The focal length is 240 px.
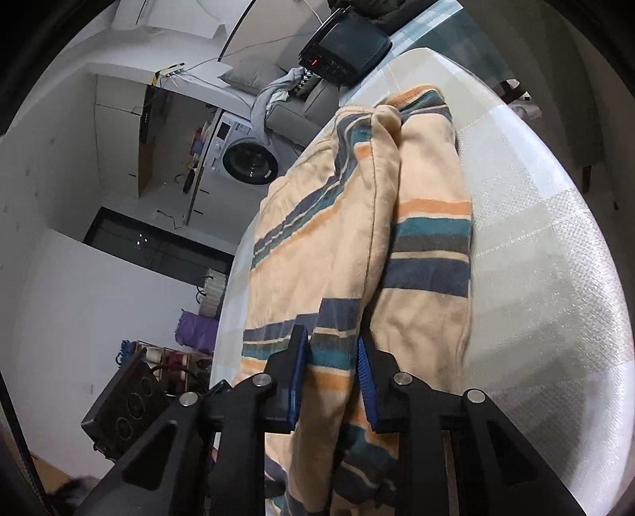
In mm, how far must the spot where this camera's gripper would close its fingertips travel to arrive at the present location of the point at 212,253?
3209

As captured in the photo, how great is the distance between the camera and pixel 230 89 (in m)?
1.348

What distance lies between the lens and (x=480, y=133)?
11.8 centimetres

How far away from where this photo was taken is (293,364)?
3.53 inches

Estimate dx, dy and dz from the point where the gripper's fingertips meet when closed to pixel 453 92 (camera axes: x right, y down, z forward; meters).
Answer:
(0.109, -0.191, 0.017)

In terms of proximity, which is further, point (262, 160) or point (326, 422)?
point (262, 160)

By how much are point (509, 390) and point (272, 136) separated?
1895mm

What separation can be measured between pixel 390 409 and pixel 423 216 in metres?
0.086

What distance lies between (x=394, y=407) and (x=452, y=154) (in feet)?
0.427

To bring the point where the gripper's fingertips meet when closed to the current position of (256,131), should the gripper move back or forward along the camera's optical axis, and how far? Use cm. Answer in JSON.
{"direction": "forward", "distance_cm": 134.2}

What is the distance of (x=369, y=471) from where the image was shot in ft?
0.282

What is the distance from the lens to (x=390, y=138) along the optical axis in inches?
5.08

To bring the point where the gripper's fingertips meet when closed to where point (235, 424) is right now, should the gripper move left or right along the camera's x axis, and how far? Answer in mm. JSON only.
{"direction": "left", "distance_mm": 26}

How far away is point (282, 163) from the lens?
1859mm

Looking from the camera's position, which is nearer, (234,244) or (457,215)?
(457,215)

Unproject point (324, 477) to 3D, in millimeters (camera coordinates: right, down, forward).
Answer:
(0, 110, 96)

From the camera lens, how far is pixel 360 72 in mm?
636

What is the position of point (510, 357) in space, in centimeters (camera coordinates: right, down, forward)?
(7.8, 3.6, 7.6)

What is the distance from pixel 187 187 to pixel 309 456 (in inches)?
112.66

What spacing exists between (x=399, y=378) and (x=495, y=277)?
0.221 feet

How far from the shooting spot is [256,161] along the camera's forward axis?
1887mm

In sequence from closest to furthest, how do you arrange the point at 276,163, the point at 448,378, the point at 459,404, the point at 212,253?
1. the point at 459,404
2. the point at 448,378
3. the point at 276,163
4. the point at 212,253

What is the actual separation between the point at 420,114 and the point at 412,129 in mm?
19

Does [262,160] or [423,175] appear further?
[262,160]

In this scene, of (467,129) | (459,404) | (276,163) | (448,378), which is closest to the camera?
(459,404)

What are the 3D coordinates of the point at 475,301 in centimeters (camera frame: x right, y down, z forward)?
(7.2, 1.5, 10.0)

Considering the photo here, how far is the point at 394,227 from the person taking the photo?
11.9 cm
